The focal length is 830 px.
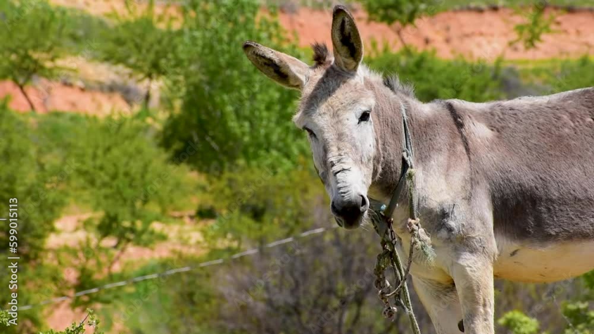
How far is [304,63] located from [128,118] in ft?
87.3

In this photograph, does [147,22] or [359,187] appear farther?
[147,22]

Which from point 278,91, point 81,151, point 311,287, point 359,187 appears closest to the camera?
point 359,187

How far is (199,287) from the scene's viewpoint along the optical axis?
22141mm

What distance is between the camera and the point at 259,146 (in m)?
35.5

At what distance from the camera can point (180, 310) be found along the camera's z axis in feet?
73.0

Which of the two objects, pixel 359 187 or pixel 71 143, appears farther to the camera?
pixel 71 143

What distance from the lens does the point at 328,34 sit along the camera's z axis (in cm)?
6600

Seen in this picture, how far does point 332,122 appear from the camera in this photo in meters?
4.90

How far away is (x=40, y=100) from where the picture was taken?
4575 cm

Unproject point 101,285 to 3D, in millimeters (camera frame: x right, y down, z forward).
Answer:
(-6042, 3678, 25578)

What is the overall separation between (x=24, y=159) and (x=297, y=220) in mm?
10112

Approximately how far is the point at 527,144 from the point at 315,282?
15.0 metres

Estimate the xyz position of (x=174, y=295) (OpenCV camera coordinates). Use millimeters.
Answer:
(-3336, 3490, 22469)

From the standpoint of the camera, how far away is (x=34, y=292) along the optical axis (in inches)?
974

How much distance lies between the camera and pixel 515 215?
209 inches

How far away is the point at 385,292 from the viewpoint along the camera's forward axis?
5500 millimetres

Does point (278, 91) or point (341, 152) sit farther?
point (278, 91)

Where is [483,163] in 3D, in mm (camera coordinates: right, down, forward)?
(1199, -23, 5320)

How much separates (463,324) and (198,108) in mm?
33494

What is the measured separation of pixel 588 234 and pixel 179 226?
2652cm

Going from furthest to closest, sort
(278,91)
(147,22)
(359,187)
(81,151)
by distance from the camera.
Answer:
(147,22) > (278,91) > (81,151) > (359,187)

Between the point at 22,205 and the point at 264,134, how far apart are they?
39.5 feet
